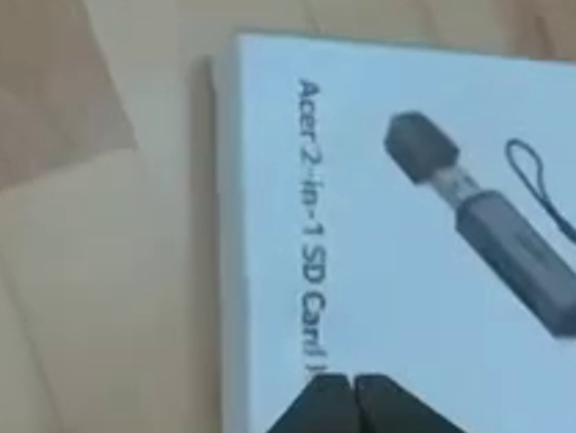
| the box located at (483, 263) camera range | 16.9 cm |
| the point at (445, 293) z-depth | 16.5 cm |
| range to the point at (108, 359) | 15.8 cm |
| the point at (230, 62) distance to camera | 16.1 cm |
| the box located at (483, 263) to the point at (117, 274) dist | 6.8 cm |
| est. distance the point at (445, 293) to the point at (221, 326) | 4.2 cm |
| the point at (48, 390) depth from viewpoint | 15.3 cm |
